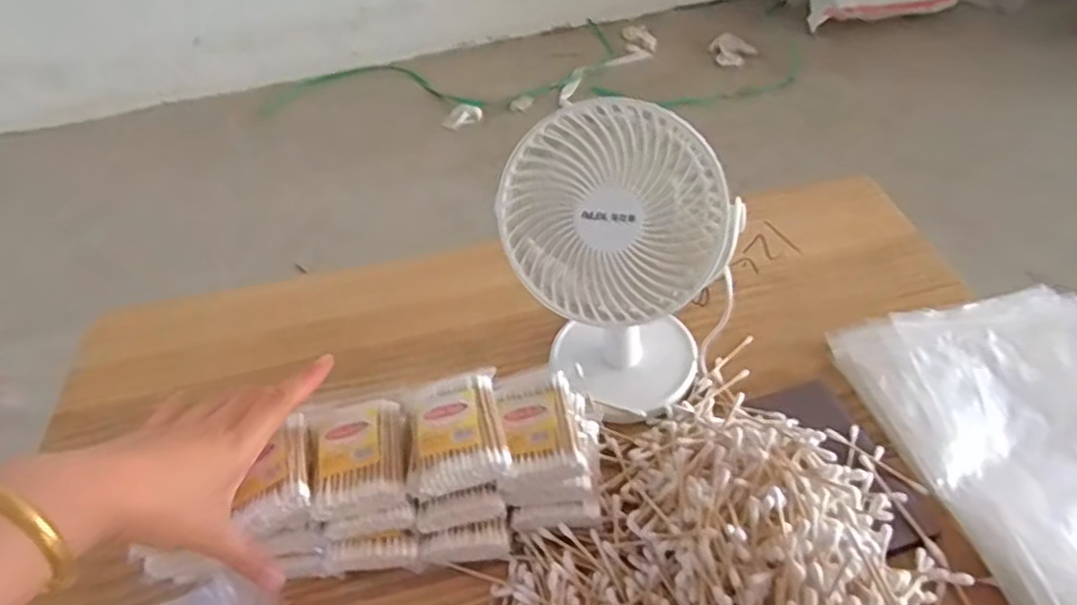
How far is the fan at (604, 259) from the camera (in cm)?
46.9
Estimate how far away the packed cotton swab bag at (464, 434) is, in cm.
43.7
